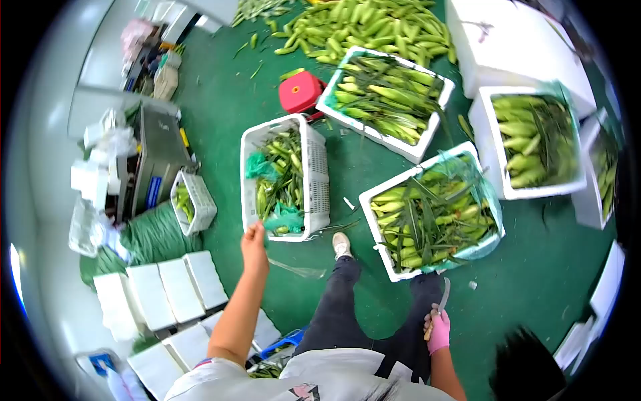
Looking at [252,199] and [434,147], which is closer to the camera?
[434,147]

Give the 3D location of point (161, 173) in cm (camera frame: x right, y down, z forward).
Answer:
(-172.7, -26.6, 178.4)

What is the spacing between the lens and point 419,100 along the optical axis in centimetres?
78.1

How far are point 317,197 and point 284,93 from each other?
28.11 inches

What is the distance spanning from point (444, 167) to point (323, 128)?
0.88 metres

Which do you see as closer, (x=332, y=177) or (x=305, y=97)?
(x=305, y=97)

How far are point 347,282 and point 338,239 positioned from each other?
1.563 feet

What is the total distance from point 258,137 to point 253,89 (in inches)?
33.86

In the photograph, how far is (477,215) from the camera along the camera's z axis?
2.269 ft

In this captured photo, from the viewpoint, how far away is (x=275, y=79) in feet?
5.21

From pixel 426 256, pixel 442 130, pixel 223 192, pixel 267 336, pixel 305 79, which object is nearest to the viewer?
pixel 426 256

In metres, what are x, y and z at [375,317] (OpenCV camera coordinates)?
(0.403, 0.829, 1.201)

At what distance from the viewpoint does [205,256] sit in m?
1.96

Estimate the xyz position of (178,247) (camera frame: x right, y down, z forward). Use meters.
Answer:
(-1.565, 0.564, 1.870)

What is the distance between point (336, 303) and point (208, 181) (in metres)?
1.95

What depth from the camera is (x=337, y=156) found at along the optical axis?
1.34 metres

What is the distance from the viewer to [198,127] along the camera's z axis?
219.4cm

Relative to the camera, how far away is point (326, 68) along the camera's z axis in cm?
137.3

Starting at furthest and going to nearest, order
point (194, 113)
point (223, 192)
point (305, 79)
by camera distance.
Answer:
point (194, 113) > point (223, 192) > point (305, 79)

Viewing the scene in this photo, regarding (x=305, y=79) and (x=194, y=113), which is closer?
(x=305, y=79)

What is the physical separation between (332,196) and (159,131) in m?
2.24

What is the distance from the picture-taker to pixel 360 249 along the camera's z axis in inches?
48.95

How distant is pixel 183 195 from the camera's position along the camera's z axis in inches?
74.77
